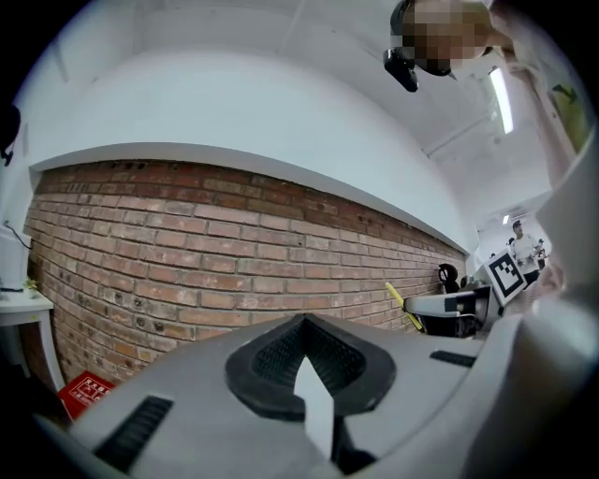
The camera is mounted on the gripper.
Measured from the camera, the point at (276,131) sits behind the point at (342,361) by 0.40 meters.
The point at (300,142) is at a depth of 0.49 meters.
Measured from the camera, the farther of the point at (291,120) and the point at (230,138) is the point at (291,120).
The Euclidean distance from the point at (230,138) to the point at (316,307) measures 0.68 meters.
The point at (251,242) appears at a camera distance of 0.48 meters.
The scene depth at the point at (316,307) is 0.51 meters.
